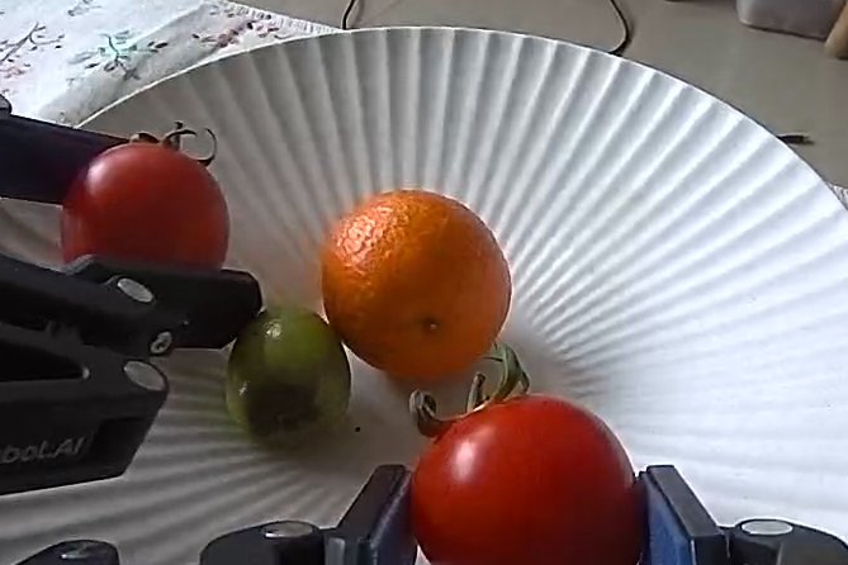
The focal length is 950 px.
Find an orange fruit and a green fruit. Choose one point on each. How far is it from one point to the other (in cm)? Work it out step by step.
Orange fruit: at (416, 281), depth ≈ 20.0 cm
Green fruit: at (289, 368), depth ≈ 18.9 cm
Difference across the image ≈ 3.1 cm
Depth difference = 20.0 − 18.9 = 1.1 cm
Total distance = √(difference across the image² + depth difference²) = √(3.1² + 1.1²) = 3.3 cm
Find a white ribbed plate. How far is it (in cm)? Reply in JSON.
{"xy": [697, 293], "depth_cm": 22.4}
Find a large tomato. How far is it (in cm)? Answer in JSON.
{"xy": [529, 509], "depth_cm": 12.5}
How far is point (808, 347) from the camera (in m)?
0.198
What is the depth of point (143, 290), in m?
0.163
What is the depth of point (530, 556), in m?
0.125
